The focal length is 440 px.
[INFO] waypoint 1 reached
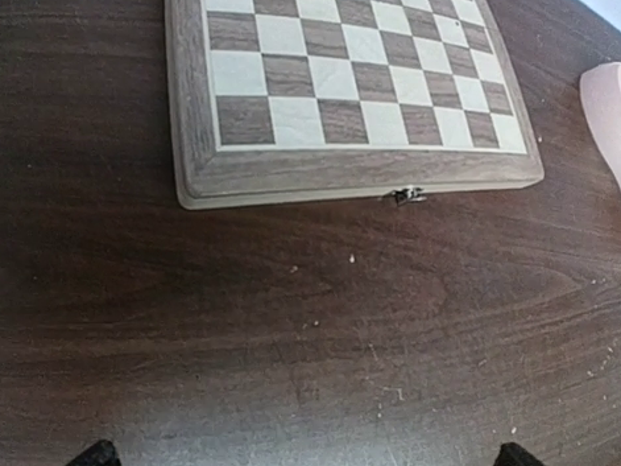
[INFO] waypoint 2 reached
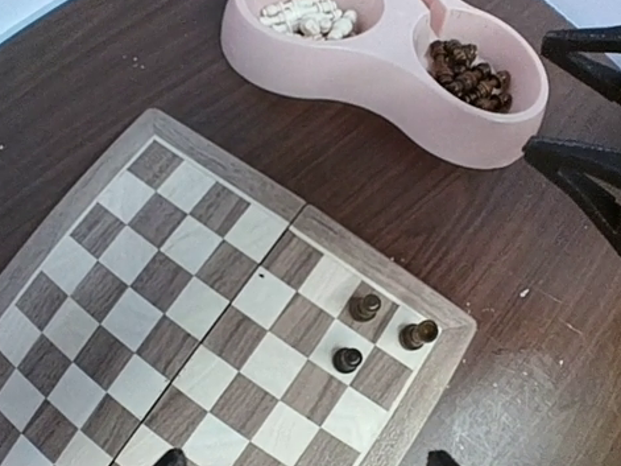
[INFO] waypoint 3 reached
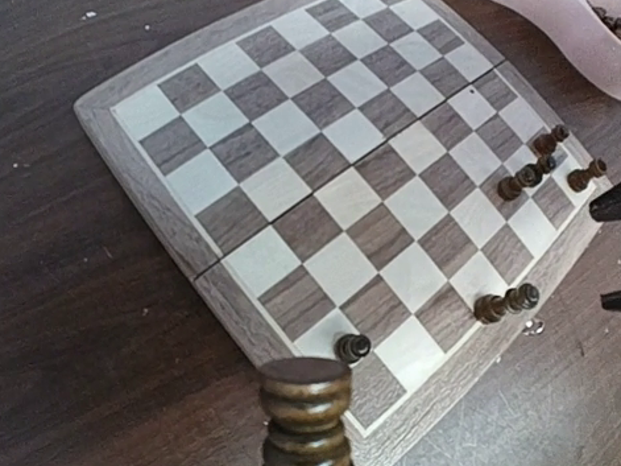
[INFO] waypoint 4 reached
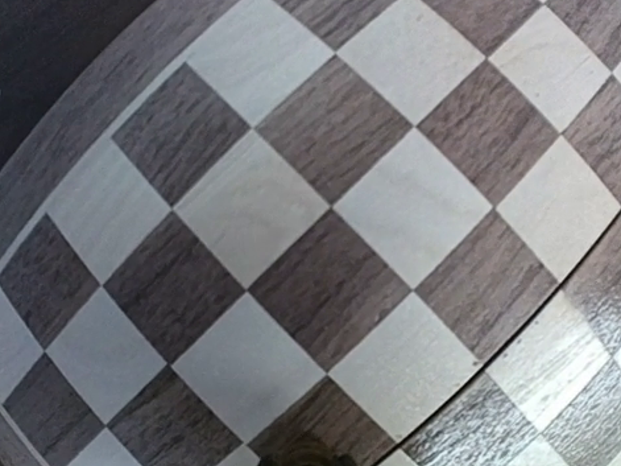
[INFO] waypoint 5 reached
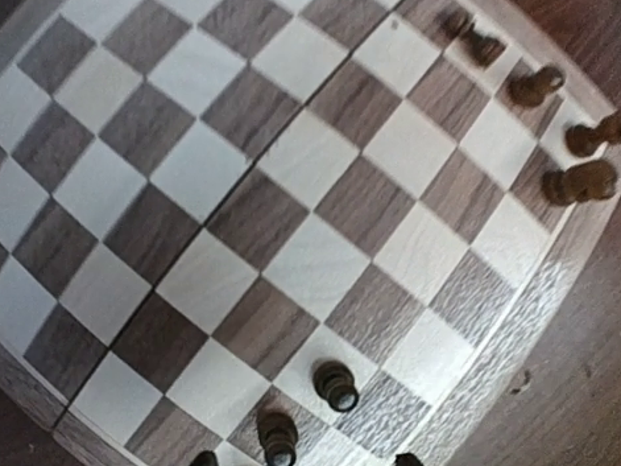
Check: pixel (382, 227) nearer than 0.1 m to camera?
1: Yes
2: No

2

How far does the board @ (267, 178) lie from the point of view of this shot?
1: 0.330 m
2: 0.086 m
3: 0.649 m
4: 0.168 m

4

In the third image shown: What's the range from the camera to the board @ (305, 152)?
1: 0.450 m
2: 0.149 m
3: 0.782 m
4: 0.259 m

4

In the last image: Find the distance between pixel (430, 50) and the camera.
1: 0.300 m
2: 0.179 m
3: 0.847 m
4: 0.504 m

2

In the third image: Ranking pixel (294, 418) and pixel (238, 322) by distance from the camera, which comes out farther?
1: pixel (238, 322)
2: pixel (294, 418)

1

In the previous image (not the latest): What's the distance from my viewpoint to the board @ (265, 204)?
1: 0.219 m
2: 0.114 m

2

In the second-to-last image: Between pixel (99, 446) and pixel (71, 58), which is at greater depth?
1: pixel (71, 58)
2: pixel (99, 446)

1

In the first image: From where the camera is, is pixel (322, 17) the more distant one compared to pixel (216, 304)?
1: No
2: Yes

2

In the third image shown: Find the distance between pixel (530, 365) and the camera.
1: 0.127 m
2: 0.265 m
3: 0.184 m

2

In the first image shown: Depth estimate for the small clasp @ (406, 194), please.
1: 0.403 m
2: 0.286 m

2

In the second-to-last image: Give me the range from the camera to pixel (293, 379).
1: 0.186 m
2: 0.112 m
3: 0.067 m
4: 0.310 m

2

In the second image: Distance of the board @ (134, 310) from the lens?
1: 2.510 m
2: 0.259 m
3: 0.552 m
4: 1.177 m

2

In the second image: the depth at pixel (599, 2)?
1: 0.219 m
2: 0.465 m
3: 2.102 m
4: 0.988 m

2

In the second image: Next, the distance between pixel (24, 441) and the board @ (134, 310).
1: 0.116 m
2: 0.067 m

1

